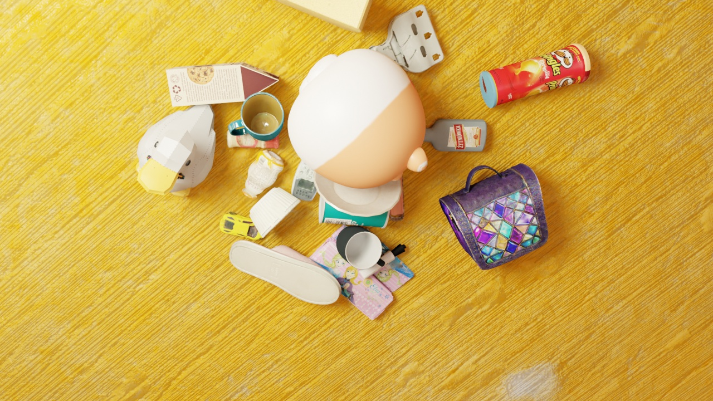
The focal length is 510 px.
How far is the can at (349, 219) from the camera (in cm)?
113.7
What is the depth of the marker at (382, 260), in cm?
121.2
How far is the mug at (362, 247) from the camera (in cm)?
115.6
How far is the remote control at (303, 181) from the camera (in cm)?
114.0
